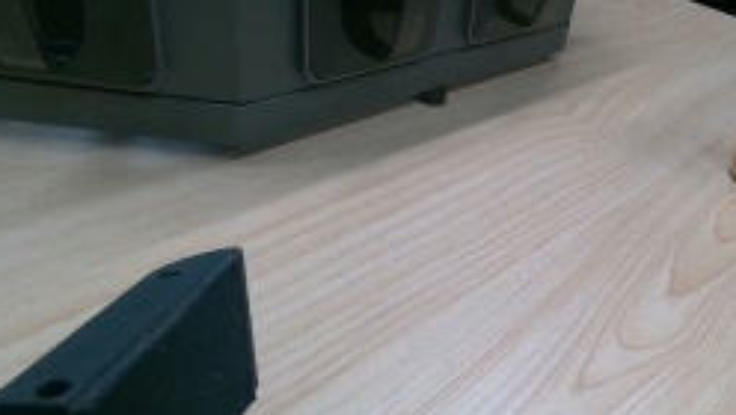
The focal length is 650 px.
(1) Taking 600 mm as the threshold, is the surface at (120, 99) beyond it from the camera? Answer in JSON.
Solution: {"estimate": false}
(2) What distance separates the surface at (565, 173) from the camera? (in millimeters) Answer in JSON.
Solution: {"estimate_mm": 337}
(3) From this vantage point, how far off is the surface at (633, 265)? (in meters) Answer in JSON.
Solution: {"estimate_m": 0.276}
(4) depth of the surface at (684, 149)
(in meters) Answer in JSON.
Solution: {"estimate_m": 0.366}
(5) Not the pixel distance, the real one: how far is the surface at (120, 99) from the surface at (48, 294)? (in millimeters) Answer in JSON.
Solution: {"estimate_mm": 98}
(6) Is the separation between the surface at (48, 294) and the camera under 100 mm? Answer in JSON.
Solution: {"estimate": false}
